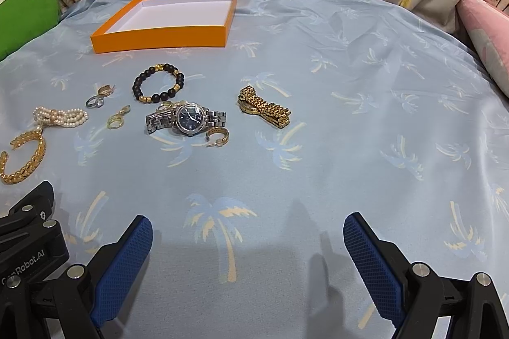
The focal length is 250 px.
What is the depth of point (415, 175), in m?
0.173
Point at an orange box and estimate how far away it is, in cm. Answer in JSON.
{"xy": [198, 16], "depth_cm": 39.4}
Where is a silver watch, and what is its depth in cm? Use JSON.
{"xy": [186, 117], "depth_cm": 19.2}
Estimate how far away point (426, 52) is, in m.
0.389
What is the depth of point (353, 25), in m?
0.386
